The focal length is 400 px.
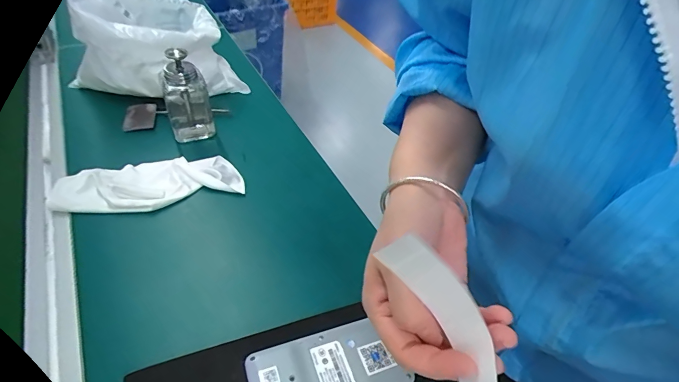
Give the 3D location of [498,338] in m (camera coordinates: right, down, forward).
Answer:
(0.086, 0.080, 0.217)

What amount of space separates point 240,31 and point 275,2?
0.524 feet

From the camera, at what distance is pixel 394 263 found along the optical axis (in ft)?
0.733

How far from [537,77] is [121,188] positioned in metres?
0.412

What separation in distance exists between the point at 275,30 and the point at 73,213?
3.450 feet

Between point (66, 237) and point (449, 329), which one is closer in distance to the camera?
point (449, 329)

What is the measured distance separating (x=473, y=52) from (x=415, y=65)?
4.72 inches

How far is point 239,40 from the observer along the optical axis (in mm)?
1249

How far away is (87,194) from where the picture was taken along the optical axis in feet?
1.413

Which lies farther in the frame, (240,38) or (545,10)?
(240,38)

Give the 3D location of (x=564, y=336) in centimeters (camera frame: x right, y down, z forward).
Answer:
(15.9, 10.3, 28.2)

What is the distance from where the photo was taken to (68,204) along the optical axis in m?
0.418

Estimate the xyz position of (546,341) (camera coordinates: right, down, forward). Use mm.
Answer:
(151, 110, 292)

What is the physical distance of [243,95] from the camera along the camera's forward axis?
62.3 cm

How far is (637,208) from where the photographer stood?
0.170 m

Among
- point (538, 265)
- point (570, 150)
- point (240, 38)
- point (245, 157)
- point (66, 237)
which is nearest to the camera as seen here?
point (570, 150)

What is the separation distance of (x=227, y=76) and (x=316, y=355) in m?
0.454

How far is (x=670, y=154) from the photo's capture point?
0.153 metres

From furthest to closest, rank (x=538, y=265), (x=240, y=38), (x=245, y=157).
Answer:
(x=240, y=38)
(x=245, y=157)
(x=538, y=265)

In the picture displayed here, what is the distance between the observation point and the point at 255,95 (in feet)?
2.057

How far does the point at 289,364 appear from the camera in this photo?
305 mm

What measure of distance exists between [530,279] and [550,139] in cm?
14.3

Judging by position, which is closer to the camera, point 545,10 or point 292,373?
point 545,10
